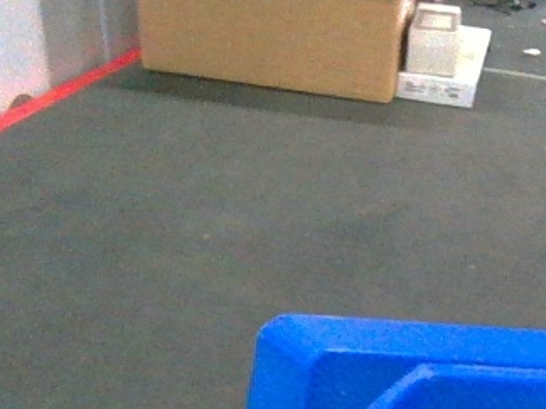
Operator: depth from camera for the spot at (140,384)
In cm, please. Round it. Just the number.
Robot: 53
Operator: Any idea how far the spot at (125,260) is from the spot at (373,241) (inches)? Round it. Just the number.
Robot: 10
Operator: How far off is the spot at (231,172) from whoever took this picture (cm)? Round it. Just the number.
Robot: 92
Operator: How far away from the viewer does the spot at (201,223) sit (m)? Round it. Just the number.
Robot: 0.78
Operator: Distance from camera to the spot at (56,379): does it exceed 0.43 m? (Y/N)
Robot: Y
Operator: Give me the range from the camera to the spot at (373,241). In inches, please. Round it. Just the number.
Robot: 29
